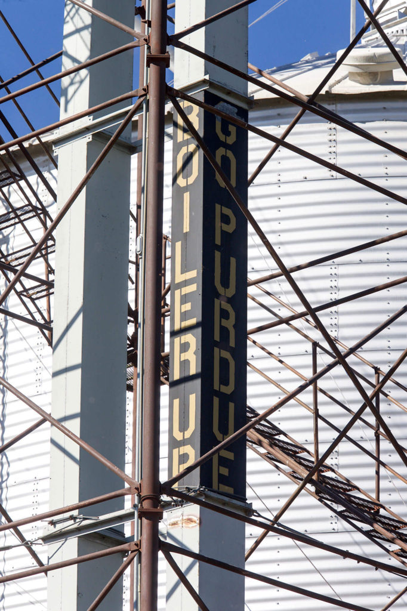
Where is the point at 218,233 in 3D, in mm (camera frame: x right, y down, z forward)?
(133, -627, 17422)

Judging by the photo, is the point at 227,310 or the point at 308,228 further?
the point at 308,228

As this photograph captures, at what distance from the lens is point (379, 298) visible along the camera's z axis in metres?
29.1

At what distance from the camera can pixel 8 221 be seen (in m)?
34.7

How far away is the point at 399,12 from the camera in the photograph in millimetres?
38062

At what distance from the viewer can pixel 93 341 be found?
695 inches

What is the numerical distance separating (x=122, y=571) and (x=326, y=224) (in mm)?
15852

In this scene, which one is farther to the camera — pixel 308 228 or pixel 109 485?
pixel 308 228

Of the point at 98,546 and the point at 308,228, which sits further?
the point at 308,228

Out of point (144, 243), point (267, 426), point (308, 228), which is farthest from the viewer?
point (308, 228)

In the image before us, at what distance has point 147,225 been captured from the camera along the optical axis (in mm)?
15742

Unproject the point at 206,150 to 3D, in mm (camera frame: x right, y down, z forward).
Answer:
(22, -1300, 16719)

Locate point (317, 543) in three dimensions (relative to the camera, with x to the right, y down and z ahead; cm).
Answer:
(92, 192, 1614)

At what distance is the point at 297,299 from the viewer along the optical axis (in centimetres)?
2944

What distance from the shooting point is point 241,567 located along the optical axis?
16.2m

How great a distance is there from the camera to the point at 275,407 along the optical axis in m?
17.0

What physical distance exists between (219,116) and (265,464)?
455 inches

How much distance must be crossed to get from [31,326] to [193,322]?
1664cm

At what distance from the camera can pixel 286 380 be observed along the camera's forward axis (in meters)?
28.8

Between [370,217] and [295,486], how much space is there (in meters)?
4.42

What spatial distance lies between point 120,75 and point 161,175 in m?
3.37

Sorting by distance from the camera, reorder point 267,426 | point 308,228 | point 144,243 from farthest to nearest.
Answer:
point 308,228 → point 267,426 → point 144,243

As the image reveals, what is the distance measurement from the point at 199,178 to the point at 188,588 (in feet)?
13.5
